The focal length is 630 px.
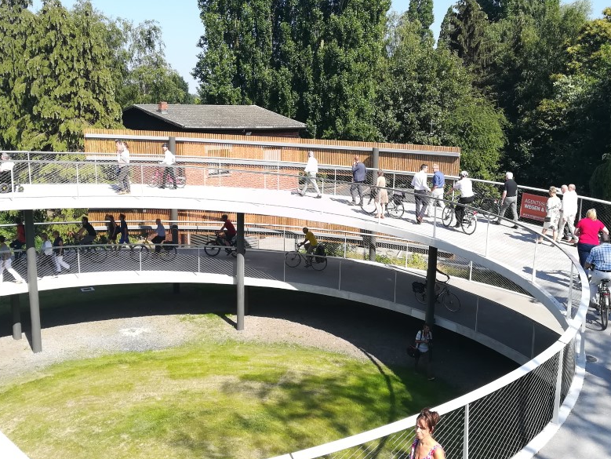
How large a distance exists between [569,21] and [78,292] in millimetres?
35872

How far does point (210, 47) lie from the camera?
47.0m

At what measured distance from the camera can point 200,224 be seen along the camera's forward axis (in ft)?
81.2

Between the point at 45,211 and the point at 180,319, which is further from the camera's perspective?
the point at 45,211

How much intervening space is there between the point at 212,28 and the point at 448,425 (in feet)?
143

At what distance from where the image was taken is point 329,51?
4166 cm

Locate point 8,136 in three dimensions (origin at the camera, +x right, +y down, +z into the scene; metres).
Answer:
(-15.84, -4.93, 34.10)

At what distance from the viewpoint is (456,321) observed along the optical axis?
737 inches

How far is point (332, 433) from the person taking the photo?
1554 cm

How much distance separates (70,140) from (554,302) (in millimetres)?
29008

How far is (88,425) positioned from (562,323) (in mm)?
11559

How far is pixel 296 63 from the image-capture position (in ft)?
145

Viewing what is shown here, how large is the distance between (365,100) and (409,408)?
89.1 ft

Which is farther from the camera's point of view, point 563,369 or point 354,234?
point 354,234

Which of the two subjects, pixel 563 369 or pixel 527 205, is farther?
pixel 527 205

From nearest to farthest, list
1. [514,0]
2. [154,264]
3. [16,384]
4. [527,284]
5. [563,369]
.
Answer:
[563,369] → [527,284] → [16,384] → [154,264] → [514,0]

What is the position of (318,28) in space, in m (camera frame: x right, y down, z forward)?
(0.86, -13.73, 43.46)

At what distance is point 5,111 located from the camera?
3404cm

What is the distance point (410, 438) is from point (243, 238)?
31.4 ft

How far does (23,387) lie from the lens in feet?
59.9

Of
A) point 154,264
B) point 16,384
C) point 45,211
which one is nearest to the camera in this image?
point 16,384

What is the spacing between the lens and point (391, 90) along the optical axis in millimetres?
36530

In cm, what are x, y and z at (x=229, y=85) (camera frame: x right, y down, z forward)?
(-553, -1050, 4632)
